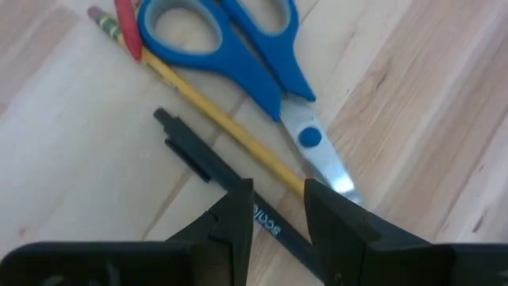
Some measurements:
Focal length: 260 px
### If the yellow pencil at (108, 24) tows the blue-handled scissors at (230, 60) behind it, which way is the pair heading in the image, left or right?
left

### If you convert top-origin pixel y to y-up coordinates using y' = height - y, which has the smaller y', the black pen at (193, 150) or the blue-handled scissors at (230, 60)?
the black pen

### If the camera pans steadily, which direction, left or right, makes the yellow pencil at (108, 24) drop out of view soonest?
right

